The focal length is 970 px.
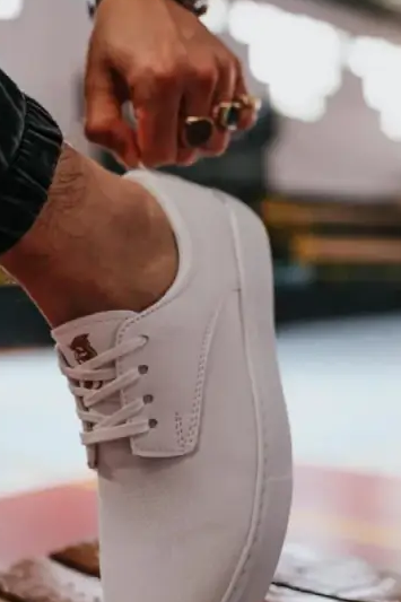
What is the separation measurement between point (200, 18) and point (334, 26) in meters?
8.39

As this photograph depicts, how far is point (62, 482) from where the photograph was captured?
198 centimetres

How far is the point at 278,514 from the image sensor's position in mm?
626

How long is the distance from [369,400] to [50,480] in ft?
4.94

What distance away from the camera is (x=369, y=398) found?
3293mm

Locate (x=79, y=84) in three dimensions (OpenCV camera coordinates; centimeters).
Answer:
(-79, -141, 624)

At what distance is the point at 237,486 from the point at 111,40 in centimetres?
37

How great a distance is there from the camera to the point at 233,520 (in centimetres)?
60

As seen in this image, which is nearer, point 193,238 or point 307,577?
point 193,238

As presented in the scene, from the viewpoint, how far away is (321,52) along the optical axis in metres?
8.68

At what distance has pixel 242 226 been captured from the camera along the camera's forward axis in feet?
2.42

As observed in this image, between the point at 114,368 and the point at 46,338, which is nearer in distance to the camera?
the point at 114,368

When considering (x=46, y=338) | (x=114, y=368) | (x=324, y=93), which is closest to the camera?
(x=114, y=368)

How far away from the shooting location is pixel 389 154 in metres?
9.27

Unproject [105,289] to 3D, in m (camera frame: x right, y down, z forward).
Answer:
(-0.06, -0.01, 0.59)

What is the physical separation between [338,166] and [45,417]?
6168 mm

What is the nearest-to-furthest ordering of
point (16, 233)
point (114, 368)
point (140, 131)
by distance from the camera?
point (16, 233), point (114, 368), point (140, 131)

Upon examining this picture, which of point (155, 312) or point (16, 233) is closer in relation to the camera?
point (16, 233)

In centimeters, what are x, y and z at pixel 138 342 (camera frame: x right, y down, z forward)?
(-4, 3, 60)

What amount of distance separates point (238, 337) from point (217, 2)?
7.35 meters

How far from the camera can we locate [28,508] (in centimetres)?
174

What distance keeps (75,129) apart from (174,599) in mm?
5748

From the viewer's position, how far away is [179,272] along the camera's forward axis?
0.65 metres
